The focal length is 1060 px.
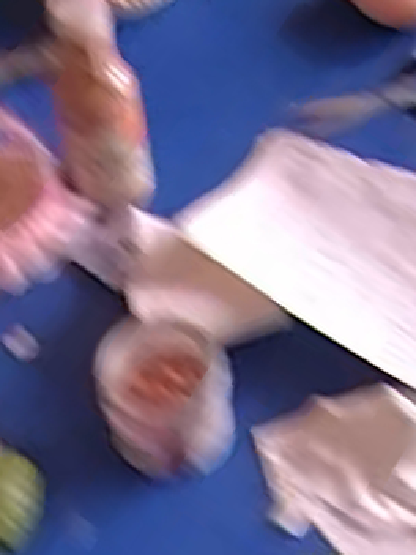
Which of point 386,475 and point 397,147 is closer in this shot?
point 386,475

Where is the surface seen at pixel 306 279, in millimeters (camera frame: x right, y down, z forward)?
(70, 1, 762)

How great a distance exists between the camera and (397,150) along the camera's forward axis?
0.881 metres

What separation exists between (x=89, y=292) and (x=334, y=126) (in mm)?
263

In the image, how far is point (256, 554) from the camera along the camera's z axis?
0.677 meters

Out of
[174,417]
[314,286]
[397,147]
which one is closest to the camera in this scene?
[174,417]

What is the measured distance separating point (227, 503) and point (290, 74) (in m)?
0.421

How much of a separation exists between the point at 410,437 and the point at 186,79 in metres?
0.410

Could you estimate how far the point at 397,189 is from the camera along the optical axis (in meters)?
0.838

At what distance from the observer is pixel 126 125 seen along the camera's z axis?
2.522 ft

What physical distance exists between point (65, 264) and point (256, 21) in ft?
1.174

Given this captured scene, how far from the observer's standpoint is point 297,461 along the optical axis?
2.314 feet

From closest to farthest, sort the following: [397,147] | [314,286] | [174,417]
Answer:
[174,417], [314,286], [397,147]

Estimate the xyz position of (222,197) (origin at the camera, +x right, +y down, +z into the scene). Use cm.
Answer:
(1.2, -6.2, 81.6)

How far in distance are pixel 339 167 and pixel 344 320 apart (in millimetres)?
170

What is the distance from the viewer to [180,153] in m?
0.917

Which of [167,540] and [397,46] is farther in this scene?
[397,46]

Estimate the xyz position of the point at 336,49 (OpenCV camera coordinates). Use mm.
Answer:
(119, -210, 960)

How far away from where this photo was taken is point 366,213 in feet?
2.732

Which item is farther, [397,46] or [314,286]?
[397,46]

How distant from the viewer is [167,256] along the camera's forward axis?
0.755m

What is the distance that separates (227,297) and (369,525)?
0.568 ft

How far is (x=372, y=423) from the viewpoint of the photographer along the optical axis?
701 millimetres
